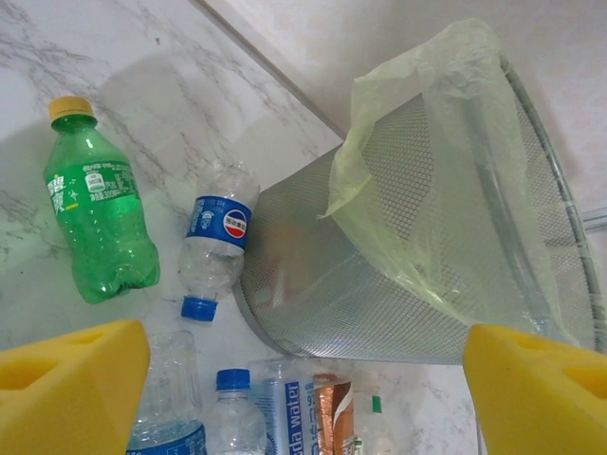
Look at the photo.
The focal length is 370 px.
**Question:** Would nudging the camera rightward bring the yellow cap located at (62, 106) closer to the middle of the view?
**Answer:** no

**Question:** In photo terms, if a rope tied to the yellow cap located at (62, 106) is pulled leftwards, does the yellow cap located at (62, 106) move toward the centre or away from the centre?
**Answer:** away from the centre

